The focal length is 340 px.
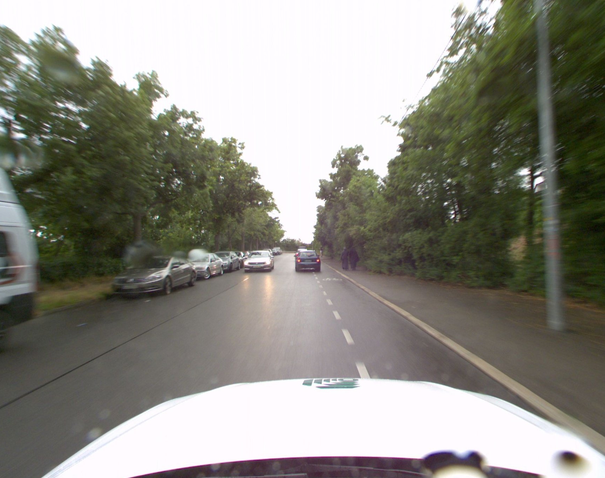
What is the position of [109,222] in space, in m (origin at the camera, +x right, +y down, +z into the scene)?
(-11.06, -0.88, 20.68)

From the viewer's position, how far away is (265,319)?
7598 mm

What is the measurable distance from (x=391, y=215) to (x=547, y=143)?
14.0 metres

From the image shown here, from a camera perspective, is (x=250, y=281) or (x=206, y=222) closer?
(x=250, y=281)

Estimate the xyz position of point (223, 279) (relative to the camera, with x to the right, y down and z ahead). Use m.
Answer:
(-4.00, 2.07, 17.86)

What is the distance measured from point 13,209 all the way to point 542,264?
12.6 metres

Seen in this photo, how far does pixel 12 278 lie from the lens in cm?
586

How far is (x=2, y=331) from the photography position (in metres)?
5.74

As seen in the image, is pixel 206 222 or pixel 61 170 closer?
pixel 61 170

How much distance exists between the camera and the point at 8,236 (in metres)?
6.14

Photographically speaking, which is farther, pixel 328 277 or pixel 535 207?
pixel 328 277

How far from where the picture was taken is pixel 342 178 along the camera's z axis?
32.3 meters

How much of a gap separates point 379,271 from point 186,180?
11.5 meters

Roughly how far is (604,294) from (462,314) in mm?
3353

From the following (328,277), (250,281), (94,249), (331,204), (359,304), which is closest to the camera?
(359,304)

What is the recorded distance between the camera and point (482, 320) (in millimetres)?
6460

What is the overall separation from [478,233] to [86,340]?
448 inches

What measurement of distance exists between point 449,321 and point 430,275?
8210mm

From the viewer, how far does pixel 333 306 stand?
9184 millimetres

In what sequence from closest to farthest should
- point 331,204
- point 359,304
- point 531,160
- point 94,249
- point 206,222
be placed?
point 531,160 < point 359,304 < point 94,249 < point 206,222 < point 331,204

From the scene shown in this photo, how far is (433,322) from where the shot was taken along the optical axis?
659 centimetres

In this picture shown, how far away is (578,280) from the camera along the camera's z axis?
854 centimetres

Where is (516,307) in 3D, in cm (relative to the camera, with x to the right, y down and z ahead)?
(514, 161, 778)
